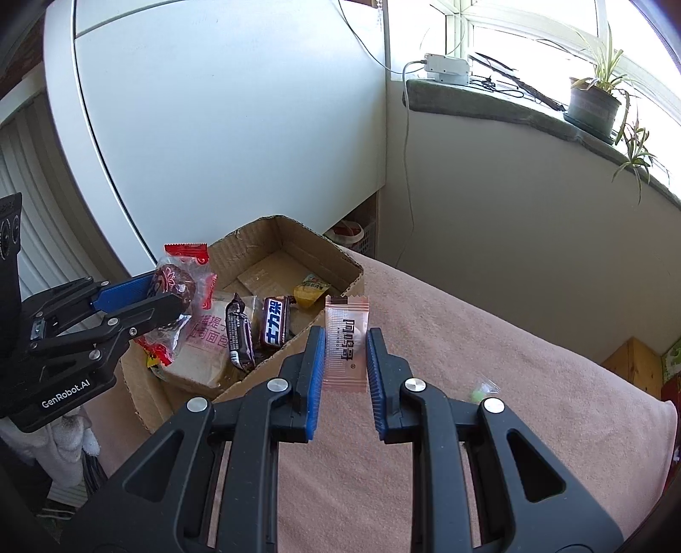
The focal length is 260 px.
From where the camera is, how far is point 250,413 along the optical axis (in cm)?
6.3

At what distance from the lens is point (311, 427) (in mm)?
68

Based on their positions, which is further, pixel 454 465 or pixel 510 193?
pixel 510 193

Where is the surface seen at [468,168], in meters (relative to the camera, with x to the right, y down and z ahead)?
(0.301, -0.238, 0.536)

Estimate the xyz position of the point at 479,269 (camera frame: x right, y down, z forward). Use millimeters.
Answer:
(389, 0, 673)

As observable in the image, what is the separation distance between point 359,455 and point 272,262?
25.7 cm

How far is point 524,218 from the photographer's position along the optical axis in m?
0.506

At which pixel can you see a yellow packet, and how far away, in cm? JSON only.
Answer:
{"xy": [311, 292], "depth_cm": 28.4}

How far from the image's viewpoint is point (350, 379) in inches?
4.48

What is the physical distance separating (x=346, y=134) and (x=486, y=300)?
60.8cm

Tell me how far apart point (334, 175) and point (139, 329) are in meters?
0.501

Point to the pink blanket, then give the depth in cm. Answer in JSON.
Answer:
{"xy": [532, 383], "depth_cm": 20.1}

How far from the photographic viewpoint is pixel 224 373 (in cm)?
20.3

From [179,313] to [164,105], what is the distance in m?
0.256

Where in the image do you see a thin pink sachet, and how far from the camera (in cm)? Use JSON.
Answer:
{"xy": [346, 340], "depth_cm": 12.1}

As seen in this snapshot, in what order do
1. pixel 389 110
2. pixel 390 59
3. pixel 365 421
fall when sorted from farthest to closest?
pixel 389 110
pixel 390 59
pixel 365 421

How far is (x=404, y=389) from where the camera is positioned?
75mm

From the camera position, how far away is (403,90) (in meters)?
0.518

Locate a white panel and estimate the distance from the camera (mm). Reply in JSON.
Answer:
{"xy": [234, 119], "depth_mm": 302}

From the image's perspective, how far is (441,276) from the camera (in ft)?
2.556

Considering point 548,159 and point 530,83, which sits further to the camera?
point 530,83

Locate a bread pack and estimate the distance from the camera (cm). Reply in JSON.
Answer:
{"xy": [204, 345], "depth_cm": 21.7}
